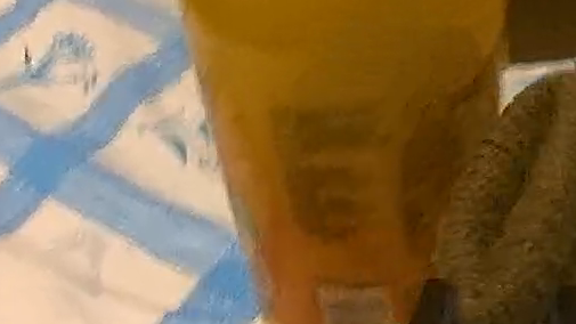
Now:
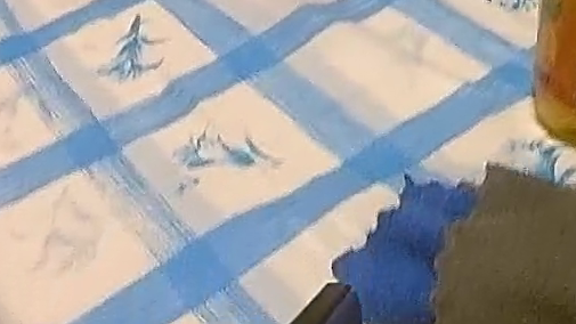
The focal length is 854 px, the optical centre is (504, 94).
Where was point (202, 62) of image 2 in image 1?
out of view
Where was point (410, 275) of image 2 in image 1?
out of view
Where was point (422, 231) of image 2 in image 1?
out of view
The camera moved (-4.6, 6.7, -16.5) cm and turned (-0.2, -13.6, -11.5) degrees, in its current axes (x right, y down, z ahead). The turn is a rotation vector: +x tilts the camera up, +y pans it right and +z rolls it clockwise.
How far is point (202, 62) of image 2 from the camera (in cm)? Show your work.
Same point in image 1: out of view, so can't triangulate
Estimated depth ≈ 47.7 cm
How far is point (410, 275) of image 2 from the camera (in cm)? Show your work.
Same point in image 1: out of view, so can't triangulate
Estimated depth ≈ 34.3 cm
